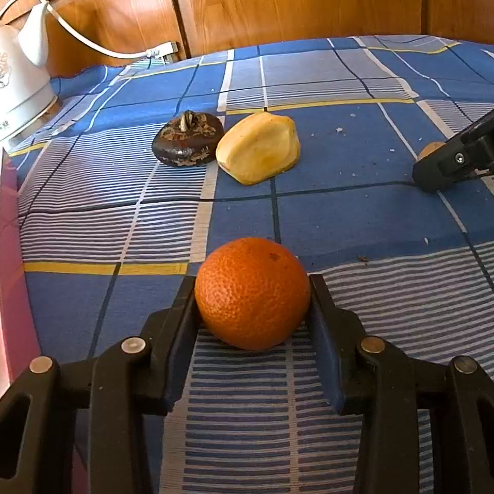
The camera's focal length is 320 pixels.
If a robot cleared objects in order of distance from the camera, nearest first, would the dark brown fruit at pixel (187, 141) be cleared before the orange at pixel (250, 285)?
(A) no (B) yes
A
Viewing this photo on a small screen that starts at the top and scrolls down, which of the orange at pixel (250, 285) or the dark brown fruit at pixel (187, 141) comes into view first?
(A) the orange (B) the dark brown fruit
B
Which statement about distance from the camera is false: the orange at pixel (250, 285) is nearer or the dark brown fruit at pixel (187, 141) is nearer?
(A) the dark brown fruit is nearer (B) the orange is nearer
A
